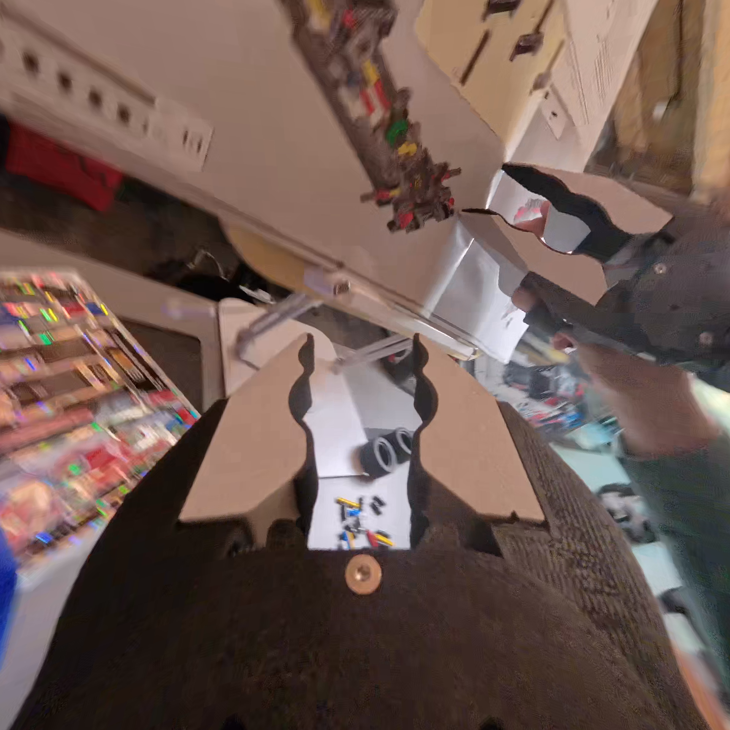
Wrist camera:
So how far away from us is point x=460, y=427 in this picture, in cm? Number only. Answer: 8.4
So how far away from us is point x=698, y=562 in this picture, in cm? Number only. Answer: 20.6
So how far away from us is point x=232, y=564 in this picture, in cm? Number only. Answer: 5.1
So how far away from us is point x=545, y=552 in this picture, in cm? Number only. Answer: 5.7
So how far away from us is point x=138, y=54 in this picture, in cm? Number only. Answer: 10.3
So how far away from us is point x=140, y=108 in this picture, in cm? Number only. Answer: 11.0
